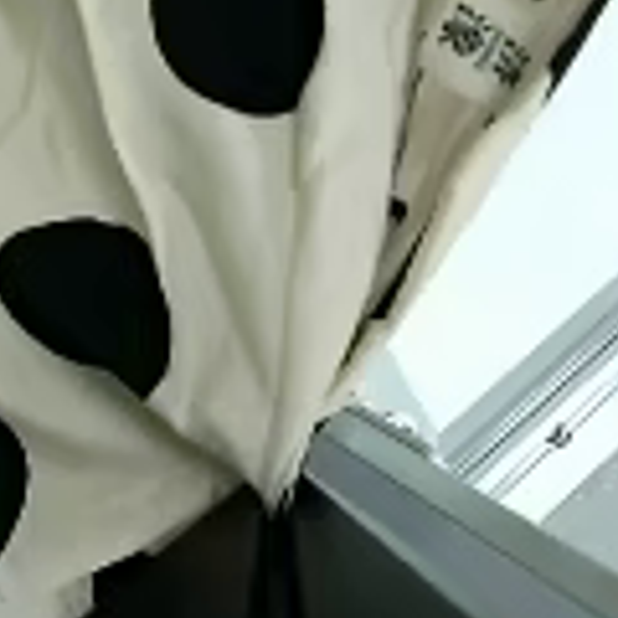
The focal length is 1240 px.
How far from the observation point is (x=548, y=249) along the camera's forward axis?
41.9cm

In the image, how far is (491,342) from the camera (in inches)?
16.46

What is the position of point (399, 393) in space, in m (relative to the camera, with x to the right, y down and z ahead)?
(0.029, 0.027, 0.401)

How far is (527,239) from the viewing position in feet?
1.357

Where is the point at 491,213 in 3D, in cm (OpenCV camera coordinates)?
(5.9, -3.1, 40.4)

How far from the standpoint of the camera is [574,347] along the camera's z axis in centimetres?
43.8

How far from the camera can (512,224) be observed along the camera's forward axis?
0.409 m

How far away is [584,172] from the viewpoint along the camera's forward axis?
0.419m

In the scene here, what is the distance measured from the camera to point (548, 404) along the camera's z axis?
0.439 m

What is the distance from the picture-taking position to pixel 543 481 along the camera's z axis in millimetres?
447

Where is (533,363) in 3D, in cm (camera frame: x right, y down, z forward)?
(7.7, 1.9, 43.0)

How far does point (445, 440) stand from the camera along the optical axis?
0.421 metres
